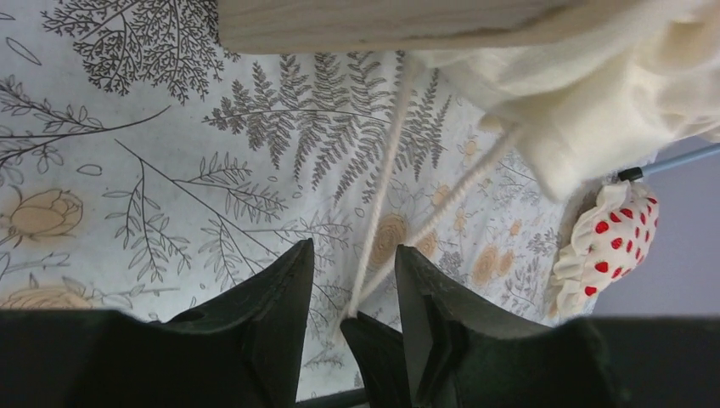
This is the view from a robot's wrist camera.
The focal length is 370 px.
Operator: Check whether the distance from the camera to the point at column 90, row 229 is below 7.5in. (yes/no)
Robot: yes
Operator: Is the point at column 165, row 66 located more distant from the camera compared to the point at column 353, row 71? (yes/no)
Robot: no
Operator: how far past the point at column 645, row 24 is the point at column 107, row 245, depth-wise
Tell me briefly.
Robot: It's 2.4in farther away.
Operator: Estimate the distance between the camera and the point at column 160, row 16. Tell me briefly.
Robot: 5.0in.
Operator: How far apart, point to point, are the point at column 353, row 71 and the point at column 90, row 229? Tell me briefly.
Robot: They're about 5.3in apart.
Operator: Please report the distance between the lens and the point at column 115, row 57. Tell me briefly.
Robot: Depth: 4.9in.
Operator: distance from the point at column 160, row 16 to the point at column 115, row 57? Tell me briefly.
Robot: approx 0.8in
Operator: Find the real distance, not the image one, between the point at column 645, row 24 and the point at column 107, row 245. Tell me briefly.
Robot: About 7.0in, straight-line.
